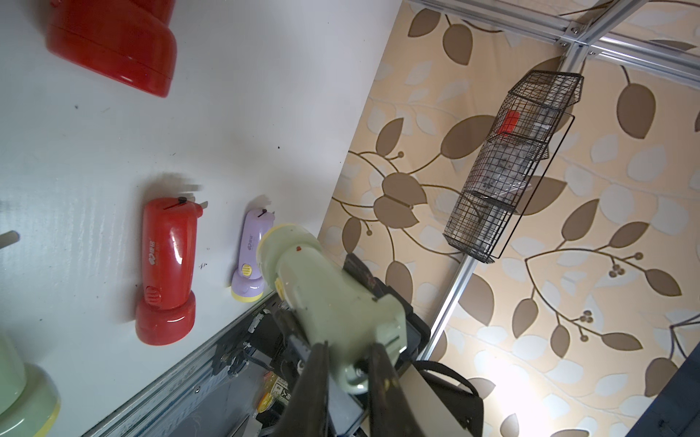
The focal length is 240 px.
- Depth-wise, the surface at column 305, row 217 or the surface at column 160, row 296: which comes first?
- the surface at column 160, row 296
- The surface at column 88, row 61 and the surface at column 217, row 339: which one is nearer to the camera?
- the surface at column 88, row 61
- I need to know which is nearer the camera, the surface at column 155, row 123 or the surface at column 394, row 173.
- the surface at column 155, row 123
